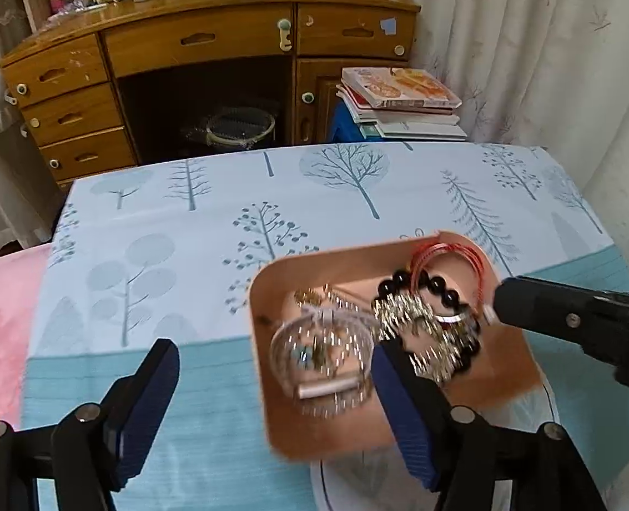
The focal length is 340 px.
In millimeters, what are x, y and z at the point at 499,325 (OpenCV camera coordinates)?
(138, 50, 223)

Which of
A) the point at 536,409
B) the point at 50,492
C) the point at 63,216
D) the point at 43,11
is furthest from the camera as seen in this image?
the point at 43,11

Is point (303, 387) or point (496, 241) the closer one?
point (303, 387)

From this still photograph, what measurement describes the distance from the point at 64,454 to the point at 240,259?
0.229m

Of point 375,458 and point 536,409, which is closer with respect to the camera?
point 375,458

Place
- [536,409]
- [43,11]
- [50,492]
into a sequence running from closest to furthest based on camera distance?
1. [50,492]
2. [536,409]
3. [43,11]

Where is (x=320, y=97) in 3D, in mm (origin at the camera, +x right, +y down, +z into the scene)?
(28, -458, 921)

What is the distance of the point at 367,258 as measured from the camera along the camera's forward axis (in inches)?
9.61

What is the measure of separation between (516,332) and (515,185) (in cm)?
24.1

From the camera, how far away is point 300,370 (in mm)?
207

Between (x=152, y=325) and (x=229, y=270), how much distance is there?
7.6cm

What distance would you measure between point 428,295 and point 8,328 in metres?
0.519

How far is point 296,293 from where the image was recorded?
0.255 m

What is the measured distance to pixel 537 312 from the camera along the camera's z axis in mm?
111

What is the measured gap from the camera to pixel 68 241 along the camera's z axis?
0.271 m

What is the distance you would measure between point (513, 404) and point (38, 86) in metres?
1.162

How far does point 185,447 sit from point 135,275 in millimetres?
148

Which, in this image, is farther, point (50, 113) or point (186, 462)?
point (50, 113)

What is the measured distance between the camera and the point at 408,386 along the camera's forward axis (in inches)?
3.56

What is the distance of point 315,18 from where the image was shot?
28.47 inches

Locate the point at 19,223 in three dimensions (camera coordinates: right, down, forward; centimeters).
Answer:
(-101.8, -11.7, 85.5)

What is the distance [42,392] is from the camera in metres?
0.187

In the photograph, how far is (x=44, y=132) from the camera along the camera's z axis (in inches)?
29.55
